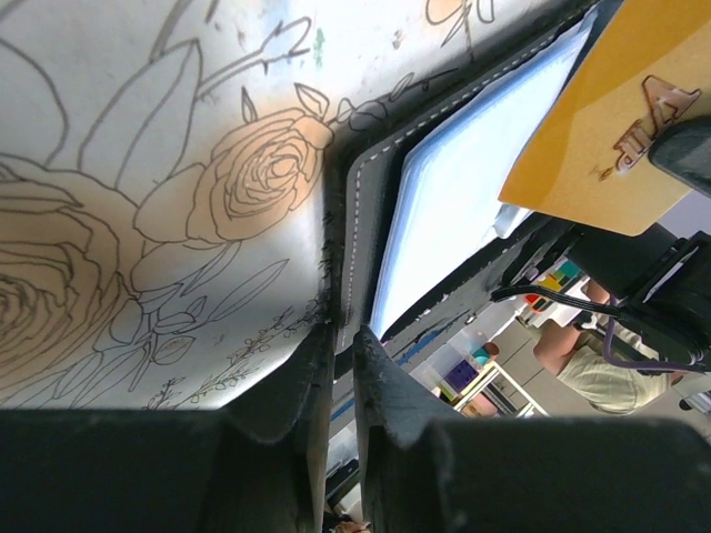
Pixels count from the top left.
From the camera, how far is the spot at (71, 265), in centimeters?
6.0 cm or so.

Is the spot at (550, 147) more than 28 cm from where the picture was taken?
no

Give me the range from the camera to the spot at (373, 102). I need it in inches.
It's roughly 3.2 in from the lens.

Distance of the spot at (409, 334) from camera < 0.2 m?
no

